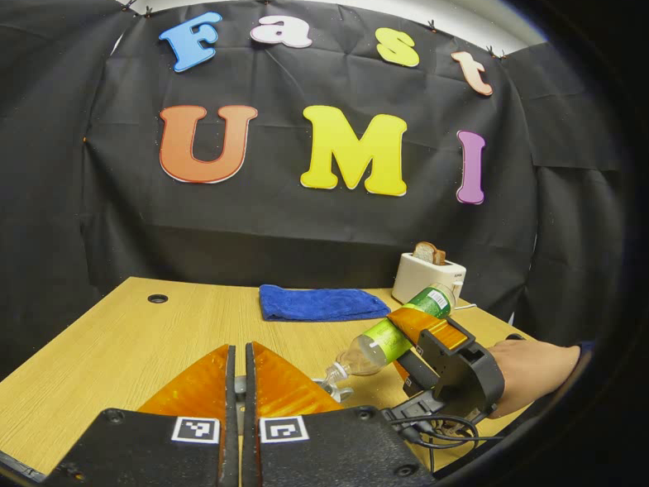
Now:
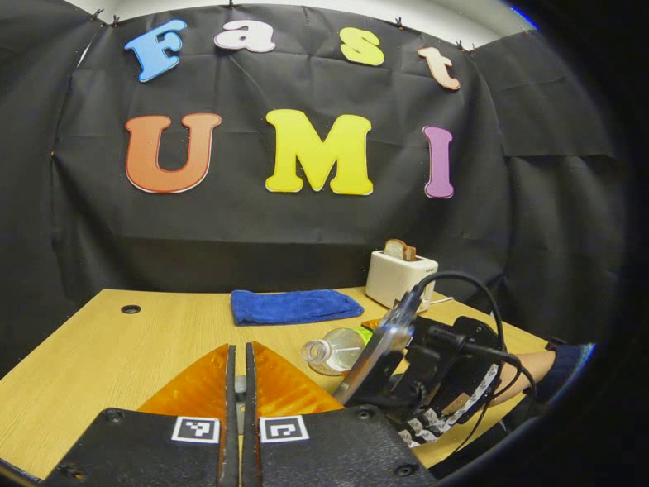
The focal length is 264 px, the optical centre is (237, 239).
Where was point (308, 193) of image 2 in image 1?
[342, 191]
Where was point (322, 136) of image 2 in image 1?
[358, 135]
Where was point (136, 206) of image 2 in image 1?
[168, 195]
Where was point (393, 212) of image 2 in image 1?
[424, 214]
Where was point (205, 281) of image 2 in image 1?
[235, 274]
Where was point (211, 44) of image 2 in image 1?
[247, 37]
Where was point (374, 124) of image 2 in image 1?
[409, 125]
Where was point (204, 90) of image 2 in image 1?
[240, 83]
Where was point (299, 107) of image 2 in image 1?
[336, 104]
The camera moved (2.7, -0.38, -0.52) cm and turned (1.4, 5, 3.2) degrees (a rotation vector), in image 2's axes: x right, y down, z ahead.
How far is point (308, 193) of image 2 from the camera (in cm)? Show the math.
Same point in image 1: (342, 191)
Lens distortion: too large to triangulate
Estimated depth ≈ 75.9 cm
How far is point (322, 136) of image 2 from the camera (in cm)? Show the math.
Same point in image 1: (358, 135)
Lens distortion: too large to triangulate
Estimated depth ≈ 74.2 cm
